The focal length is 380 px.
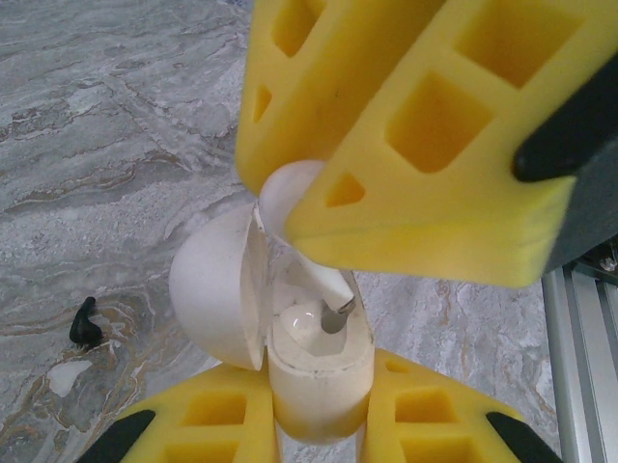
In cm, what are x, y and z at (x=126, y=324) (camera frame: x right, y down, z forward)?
(-11.8, 5.8, 23.7)

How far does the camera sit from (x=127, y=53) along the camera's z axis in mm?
456

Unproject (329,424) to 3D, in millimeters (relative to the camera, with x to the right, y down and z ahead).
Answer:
(3, 34, 67)

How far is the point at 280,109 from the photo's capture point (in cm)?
6.2

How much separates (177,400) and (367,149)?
0.053m

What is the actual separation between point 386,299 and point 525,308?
119 mm

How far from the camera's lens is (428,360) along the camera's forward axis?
259 millimetres

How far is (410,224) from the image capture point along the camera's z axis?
0.045 metres

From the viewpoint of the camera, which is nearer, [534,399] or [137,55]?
[534,399]

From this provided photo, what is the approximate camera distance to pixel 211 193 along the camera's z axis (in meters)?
0.326

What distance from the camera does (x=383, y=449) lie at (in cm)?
5.4

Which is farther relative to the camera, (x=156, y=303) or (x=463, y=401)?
(x=156, y=303)

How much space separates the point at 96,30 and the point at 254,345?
566mm

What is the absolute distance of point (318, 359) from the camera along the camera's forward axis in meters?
0.065

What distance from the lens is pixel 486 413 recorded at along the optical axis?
0.061m

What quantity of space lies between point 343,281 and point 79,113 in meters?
0.395

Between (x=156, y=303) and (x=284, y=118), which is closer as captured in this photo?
(x=284, y=118)

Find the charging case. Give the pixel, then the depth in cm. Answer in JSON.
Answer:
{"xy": [319, 377], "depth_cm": 6.2}
